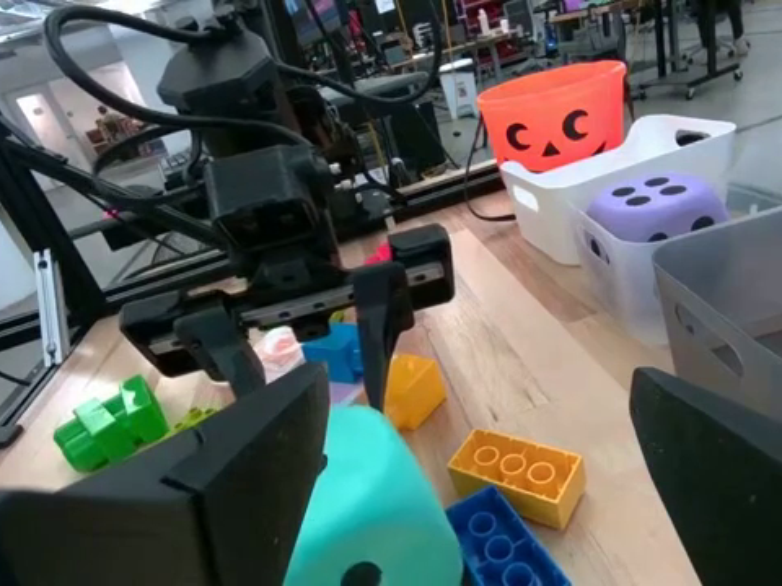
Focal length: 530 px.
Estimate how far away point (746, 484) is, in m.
0.074
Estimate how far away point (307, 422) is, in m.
0.092
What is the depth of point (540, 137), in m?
0.598
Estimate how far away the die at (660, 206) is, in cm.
34.9
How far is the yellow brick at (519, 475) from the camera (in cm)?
27.3
